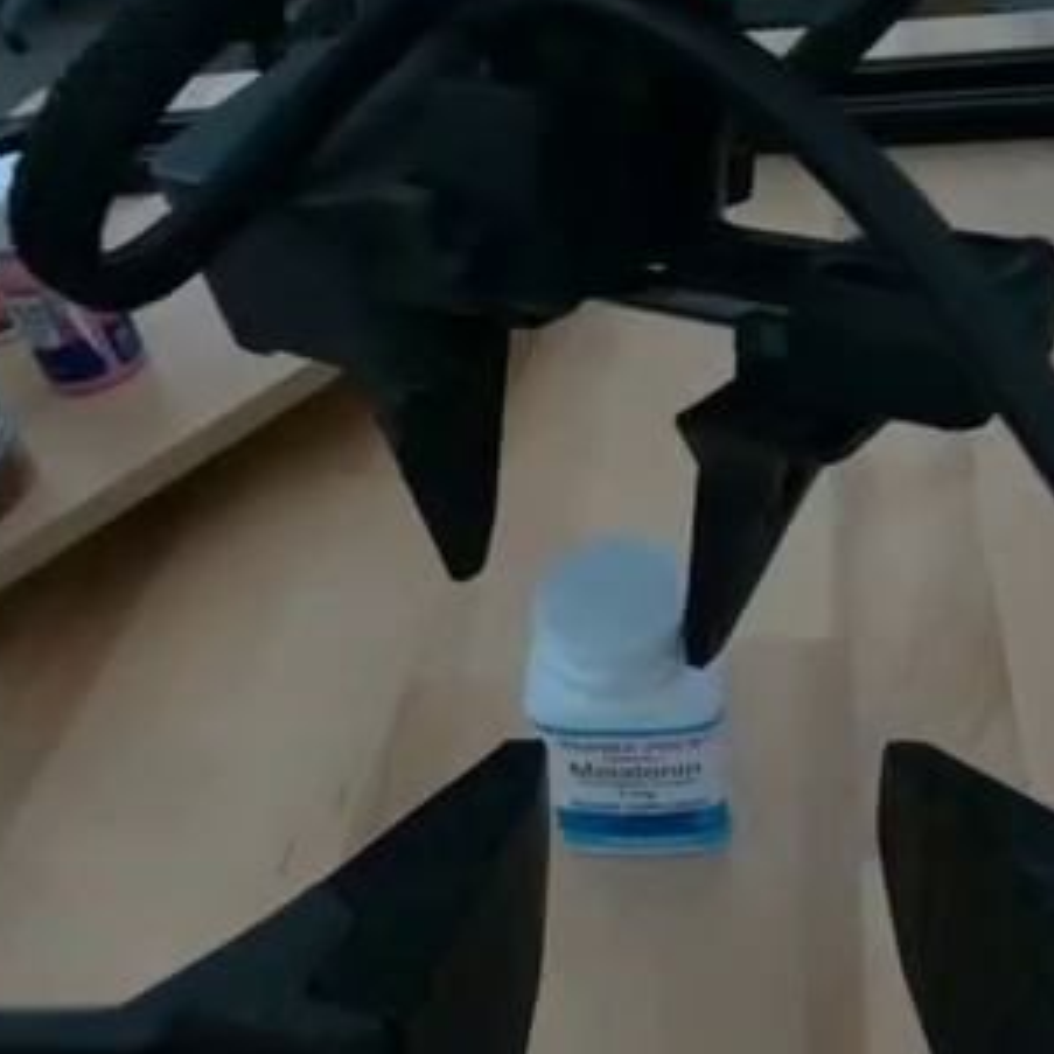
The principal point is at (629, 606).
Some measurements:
Operator: Provide the 3D position vector of the bottle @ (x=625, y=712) in the camera's frame, axes x right, y down, z forward, in cm.
Robot: -0.1, 2.6, 26.9
